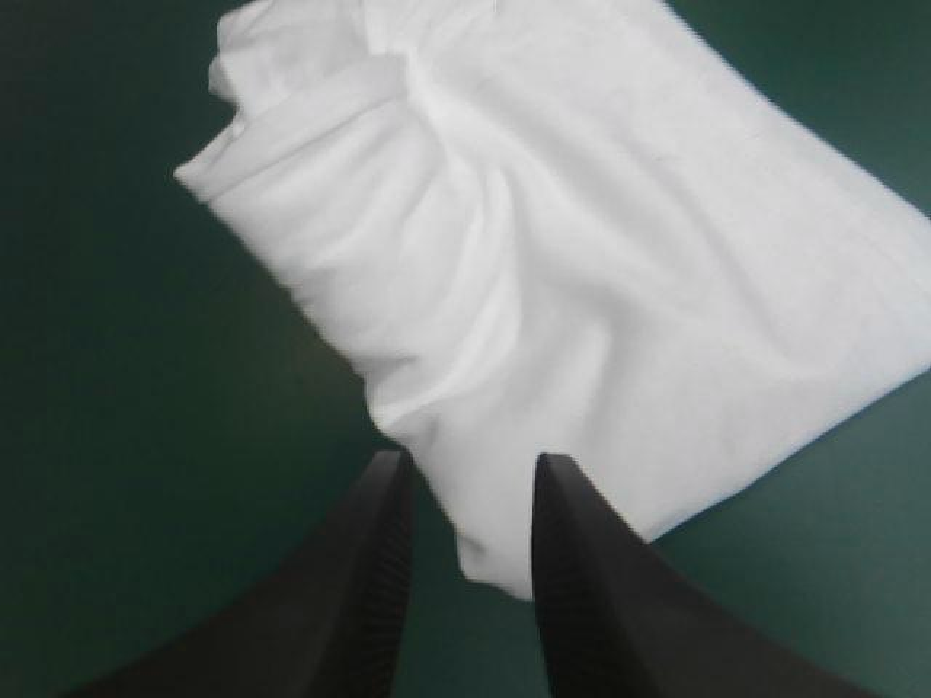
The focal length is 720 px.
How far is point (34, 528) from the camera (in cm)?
29.6
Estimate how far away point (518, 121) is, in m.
0.28
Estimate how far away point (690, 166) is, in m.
0.26
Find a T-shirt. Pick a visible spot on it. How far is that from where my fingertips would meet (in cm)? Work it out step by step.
Where the fingertips would meet: at (471, 504), depth ≈ 12.2 cm
T-shirt: at (582, 262), depth ≈ 25.8 cm
Forward = object depth − fingertip depth = 25.8 − 12.2 = 13.6 cm
Right of the fingertips ≈ 4.1 cm
Down from the fingertips ≈ -5.1 cm
Distance = √(forward² + right² + down²) = √(13.6² + 4.1² + (-5.1)²) = 15.1 cm
